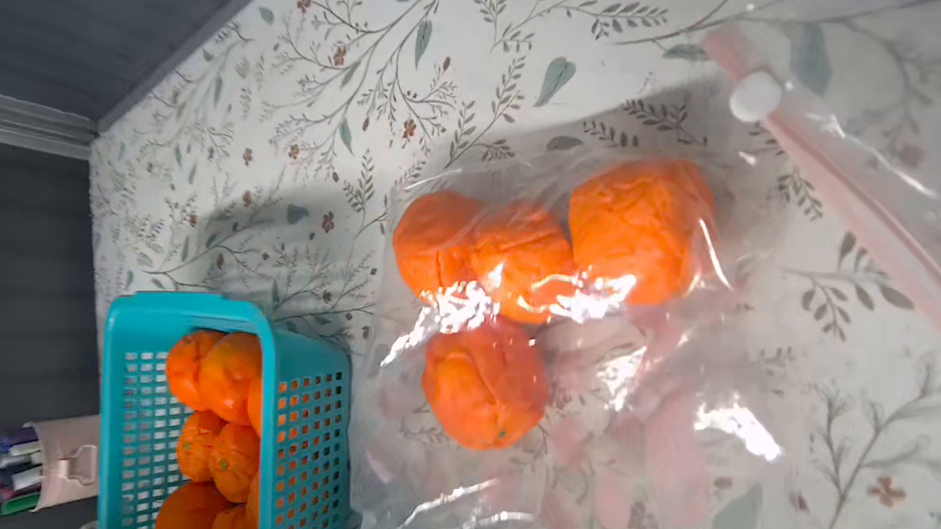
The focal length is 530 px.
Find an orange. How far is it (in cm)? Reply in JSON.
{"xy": [483, 369], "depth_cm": 29.6}
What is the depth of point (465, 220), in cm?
29.6
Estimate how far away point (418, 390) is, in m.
0.398
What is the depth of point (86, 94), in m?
0.730
